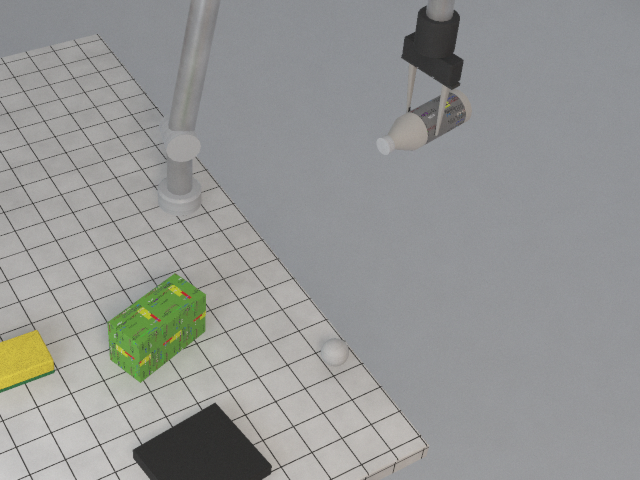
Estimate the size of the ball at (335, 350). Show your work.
Real span ≈ 3.8 cm
Opposite edges: (335, 338), (335, 365)
Span in pixels = 365 − 338 = 27 px
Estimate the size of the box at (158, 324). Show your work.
Real span ≈ 15.7 cm
Opposite edges: (112, 361), (201, 291)
Span in pixels = √((201 − 112)² + (361 − 291)²) = 113 px
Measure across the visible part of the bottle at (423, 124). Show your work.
Real span ≈ 5.9 cm
Opposite edges: (415, 108), (431, 140)
Span in pixels = √((431 − 415)² + (140 − 108)²) = 36 px
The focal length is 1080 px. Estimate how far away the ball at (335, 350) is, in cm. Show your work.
Distance = focal length × real span / span in pixels = 1080 × 3.8 / 27 = 152.0 cm
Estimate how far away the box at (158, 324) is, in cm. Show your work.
Distance = focal length × real span / span in pixels = 1080 × 15.7 / 113 = 150.1 cm
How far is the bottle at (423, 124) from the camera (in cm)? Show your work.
Distance = focal length × real span / span in pixels = 1080 × 5.9 / 36 = 177.0 cm
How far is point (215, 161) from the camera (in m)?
3.190
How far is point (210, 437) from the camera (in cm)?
140.2
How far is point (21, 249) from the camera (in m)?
1.644
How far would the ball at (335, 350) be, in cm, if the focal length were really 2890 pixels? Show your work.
Distance = focal length × real span / span in pixels = 2890 × 3.8 / 27 = 406.7 cm
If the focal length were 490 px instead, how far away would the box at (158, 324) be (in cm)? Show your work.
Distance = focal length × real span / span in pixels = 490 × 15.7 / 113 = 68.1 cm
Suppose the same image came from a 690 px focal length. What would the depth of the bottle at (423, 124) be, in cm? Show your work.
Distance = focal length × real span / span in pixels = 690 × 5.9 / 36 = 113.1 cm
